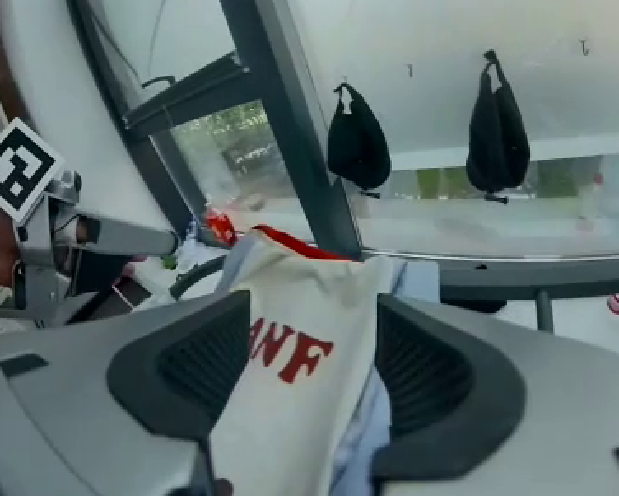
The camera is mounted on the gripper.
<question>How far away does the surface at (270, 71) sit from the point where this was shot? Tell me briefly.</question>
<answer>The camera is 41.9 cm from the surface at (270, 71).</answer>
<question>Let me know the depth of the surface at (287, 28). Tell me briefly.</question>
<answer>I'd estimate 39.5 cm.</answer>
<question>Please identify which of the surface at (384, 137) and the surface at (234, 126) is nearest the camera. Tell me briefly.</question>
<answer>I'd say the surface at (384, 137).</answer>
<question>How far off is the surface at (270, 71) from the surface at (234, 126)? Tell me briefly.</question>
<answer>35.0 cm or so.</answer>
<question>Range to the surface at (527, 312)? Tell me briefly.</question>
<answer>I'd estimate 55.4 cm.</answer>
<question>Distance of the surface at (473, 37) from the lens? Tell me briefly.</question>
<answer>29.0 cm.</answer>
